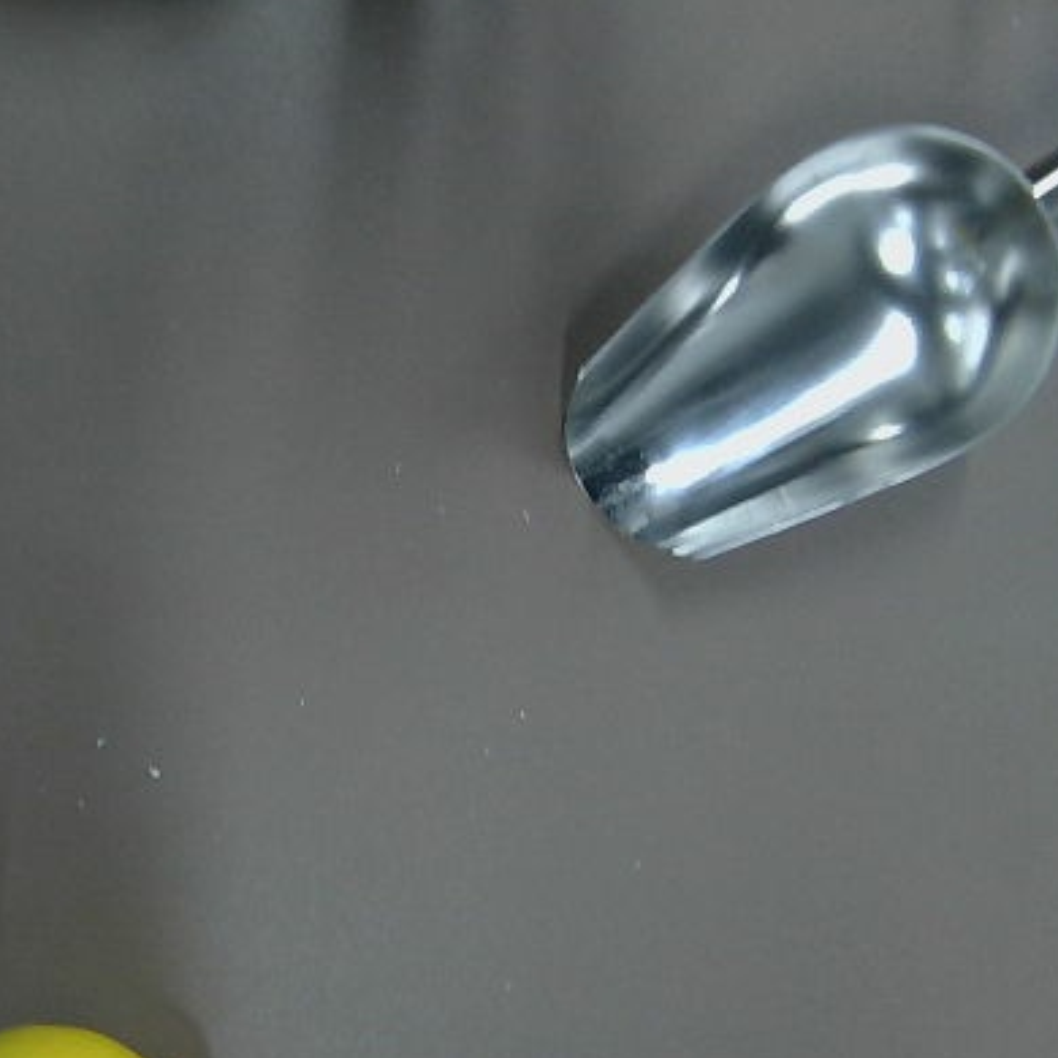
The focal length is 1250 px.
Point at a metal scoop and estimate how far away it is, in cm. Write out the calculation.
Pixel: (866, 318)
Edges: (841, 141), (987, 432)
Size in pixels = √((987 − 841)² + (432 − 141)²) = 326 px
True size ≈ 9.7 cm
Depth = focal length × true size / size in pixels = 1250 × 9.7 / 326 = 37.2 cm
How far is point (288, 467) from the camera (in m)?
0.398
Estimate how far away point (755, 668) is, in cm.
40.7
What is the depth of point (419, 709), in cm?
40.1
